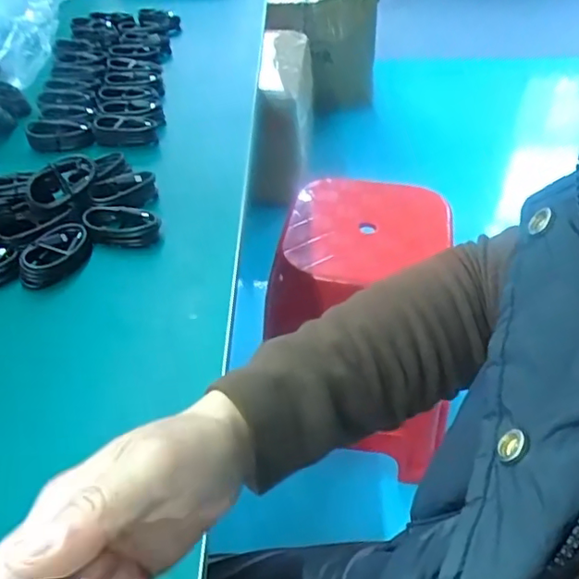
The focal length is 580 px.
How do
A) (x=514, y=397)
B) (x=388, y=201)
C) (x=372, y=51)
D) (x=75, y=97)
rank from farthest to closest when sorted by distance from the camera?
(x=372, y=51) > (x=388, y=201) > (x=75, y=97) > (x=514, y=397)

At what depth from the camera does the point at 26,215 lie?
0.539 meters

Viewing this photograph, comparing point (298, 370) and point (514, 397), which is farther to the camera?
point (298, 370)

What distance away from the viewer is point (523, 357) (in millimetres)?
189

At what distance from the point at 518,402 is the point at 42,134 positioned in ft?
2.074

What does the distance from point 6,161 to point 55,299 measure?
25.1 centimetres

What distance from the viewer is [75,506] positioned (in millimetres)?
195

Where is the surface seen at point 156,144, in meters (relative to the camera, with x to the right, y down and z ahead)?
(-0.154, -0.168, 0.669)

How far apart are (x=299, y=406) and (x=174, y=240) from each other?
318 mm

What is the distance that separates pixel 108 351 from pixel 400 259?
62.9 cm

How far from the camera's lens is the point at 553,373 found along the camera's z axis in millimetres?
179

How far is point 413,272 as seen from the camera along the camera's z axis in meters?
0.361

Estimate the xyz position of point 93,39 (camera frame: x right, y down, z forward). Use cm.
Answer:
(-27.8, -35.6, 82.1)

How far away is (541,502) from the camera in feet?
0.535

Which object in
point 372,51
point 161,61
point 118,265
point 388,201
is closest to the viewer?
point 118,265

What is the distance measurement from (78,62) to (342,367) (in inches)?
26.32

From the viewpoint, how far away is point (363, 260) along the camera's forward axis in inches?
36.95

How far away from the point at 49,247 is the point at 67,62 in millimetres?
384

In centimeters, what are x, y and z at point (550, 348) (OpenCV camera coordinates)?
(8.3, 1.9, 18.2)

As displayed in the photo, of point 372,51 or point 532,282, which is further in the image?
point 372,51

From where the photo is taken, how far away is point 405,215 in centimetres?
100.6

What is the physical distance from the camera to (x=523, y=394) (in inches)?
7.29

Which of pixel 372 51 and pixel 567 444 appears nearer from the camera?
pixel 567 444
